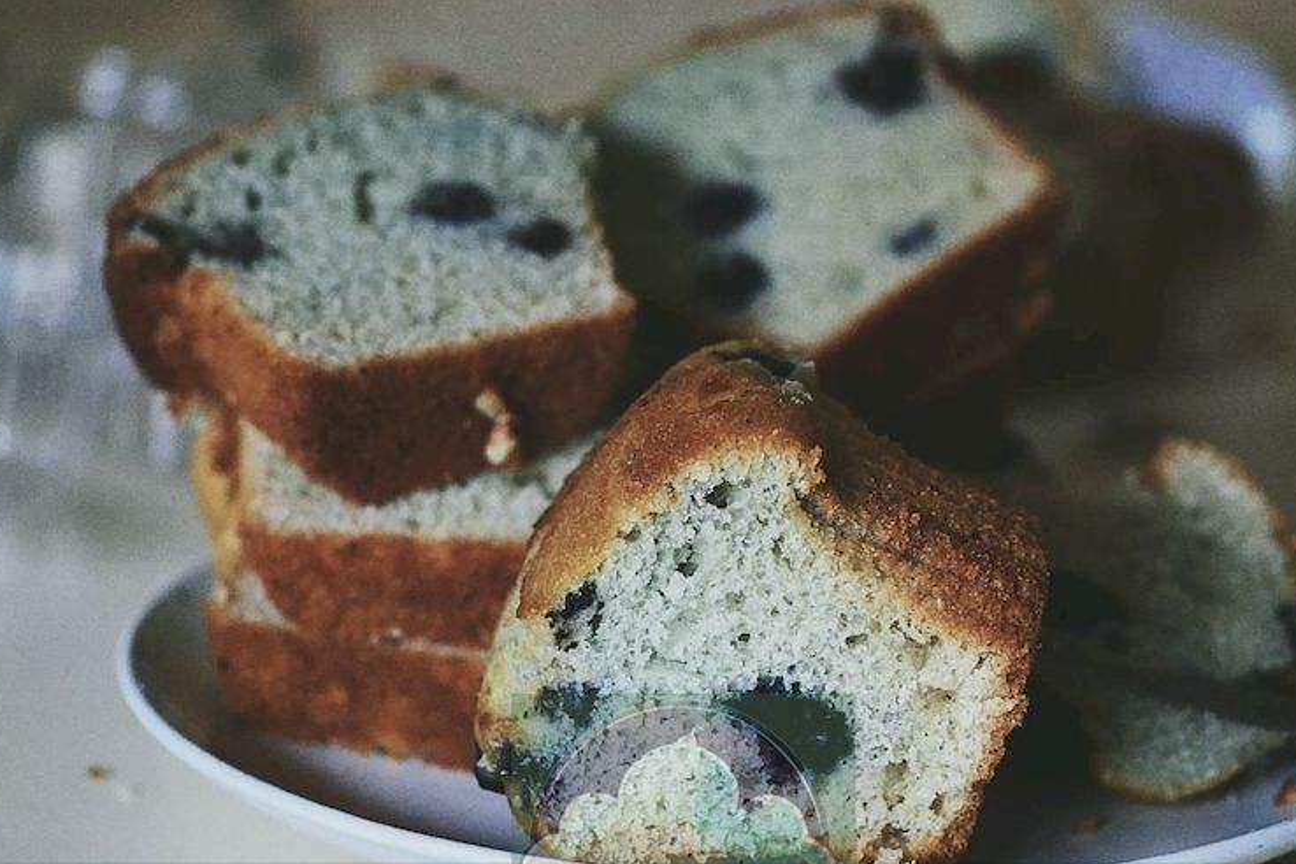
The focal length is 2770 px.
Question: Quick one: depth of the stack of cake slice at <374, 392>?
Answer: 48.3 centimetres.

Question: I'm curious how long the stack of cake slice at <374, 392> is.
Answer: 11.7 centimetres.

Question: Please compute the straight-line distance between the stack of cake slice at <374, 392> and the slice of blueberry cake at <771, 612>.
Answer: 10.0 centimetres.

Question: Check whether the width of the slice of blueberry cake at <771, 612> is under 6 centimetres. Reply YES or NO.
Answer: NO.

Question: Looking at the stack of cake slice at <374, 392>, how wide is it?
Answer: 8.3 centimetres.

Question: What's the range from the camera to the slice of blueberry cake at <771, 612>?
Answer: 41.9 centimetres.

